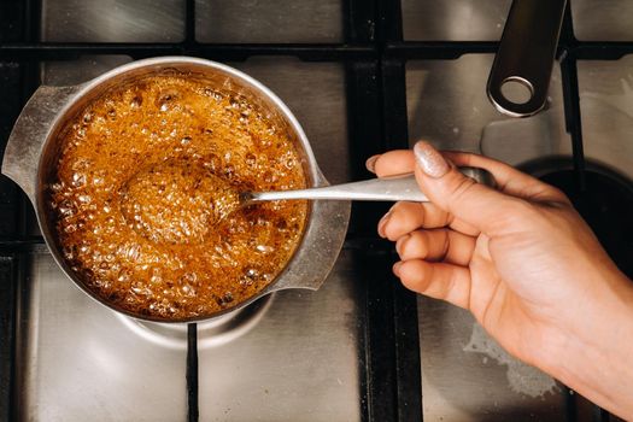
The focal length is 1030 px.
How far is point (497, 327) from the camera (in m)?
0.674
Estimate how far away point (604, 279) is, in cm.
60.9
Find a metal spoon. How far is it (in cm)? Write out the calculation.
Pixel: (335, 192)
Endpoints: (212, 201), (490, 180)
Apparent size = sqrt((490 - 212)^2 + (201 - 180)^2) = 279 px
Physical size: about 16.5 cm
Distance = focal length * physical size / apparent size = 1030 * 16.5 / 279 = 60.9 cm
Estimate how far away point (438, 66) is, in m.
0.741
